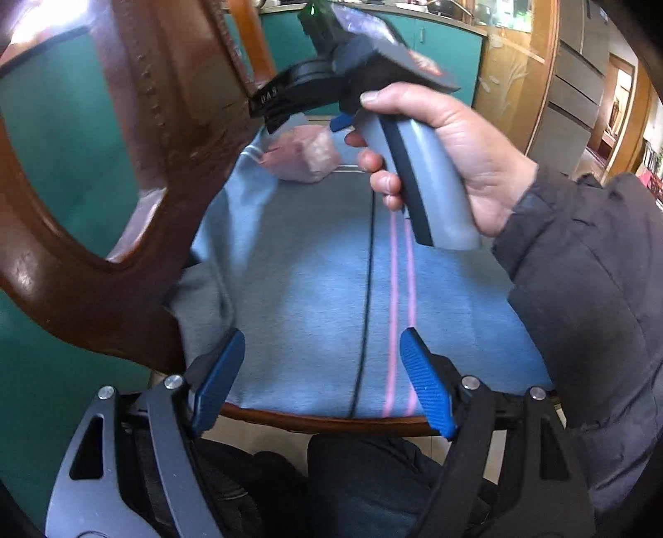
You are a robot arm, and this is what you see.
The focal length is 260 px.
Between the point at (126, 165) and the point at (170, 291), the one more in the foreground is the point at (170, 291).
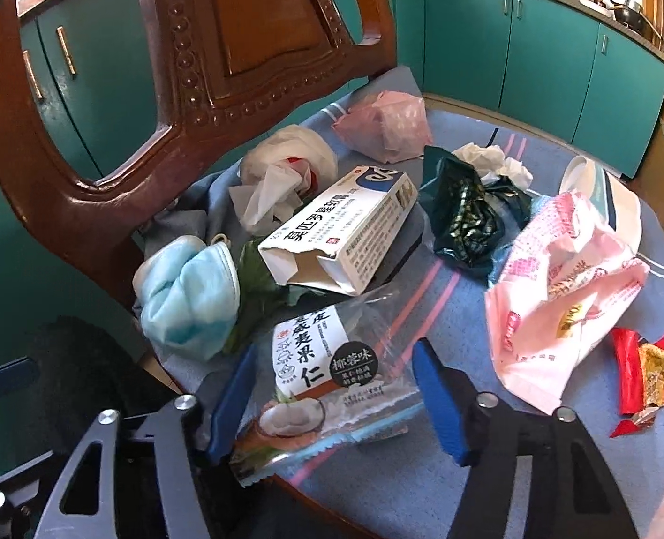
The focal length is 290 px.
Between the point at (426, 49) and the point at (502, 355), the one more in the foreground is the point at (502, 355).
